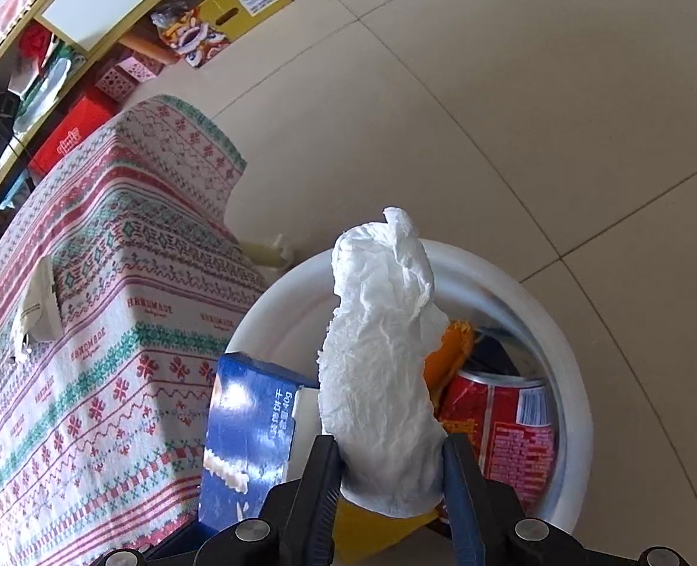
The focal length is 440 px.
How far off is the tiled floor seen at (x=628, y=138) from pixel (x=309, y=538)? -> 603 millimetres
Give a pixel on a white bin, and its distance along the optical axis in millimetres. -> (x=571, y=404), 153 millimetres
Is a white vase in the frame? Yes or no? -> No
